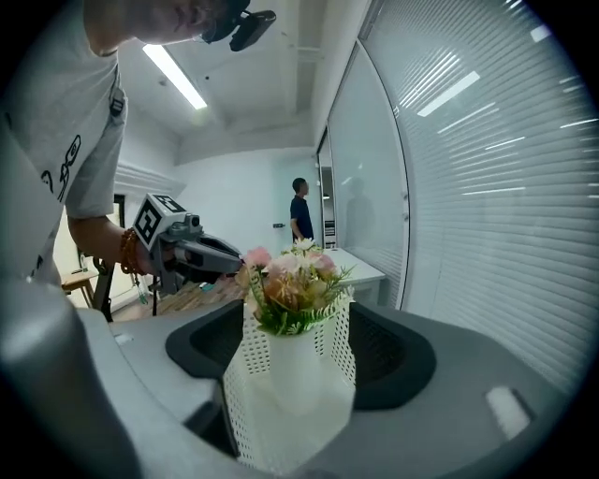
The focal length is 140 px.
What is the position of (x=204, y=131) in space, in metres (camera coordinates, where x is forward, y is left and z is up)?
(2.455, 2.168, 2.409)

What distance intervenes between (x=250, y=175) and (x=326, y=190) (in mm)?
1515

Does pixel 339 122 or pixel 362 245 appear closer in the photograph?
pixel 362 245

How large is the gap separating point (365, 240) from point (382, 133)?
69.9 centimetres

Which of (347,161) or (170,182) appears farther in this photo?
(170,182)

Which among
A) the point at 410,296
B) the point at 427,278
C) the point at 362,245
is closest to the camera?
the point at 427,278

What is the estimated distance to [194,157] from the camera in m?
2.52

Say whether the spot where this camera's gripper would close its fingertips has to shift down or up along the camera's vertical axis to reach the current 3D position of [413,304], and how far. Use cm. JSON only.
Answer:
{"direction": "down", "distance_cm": 25.8}

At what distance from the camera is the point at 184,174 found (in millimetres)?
2558

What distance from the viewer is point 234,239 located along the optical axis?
2.73 meters

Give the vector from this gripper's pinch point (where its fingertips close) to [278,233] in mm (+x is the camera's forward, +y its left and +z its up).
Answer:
(2623, 385, 98)

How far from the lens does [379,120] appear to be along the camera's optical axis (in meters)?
0.60

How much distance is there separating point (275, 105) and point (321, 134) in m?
1.49

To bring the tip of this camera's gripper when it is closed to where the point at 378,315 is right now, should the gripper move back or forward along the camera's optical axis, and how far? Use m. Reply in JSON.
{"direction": "back", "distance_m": 0.049}

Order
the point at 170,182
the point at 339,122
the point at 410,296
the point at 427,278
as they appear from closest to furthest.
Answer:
the point at 427,278 < the point at 410,296 < the point at 339,122 < the point at 170,182

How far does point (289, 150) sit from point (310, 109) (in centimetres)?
108.6

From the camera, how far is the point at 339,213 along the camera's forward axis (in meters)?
1.48

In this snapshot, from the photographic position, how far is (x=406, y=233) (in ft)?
1.79

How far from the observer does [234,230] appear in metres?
2.71

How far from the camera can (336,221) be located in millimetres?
1581

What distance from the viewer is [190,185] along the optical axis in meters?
2.59

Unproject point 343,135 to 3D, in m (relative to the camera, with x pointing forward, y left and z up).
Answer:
(1.133, -0.428, 0.948)

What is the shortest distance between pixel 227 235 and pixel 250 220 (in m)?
0.58

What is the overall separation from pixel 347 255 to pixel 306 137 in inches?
102.92

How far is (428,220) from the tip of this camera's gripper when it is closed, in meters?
0.62

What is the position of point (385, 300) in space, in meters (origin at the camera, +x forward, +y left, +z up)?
(0.712, -0.510, -0.384)

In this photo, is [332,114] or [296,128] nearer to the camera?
[332,114]
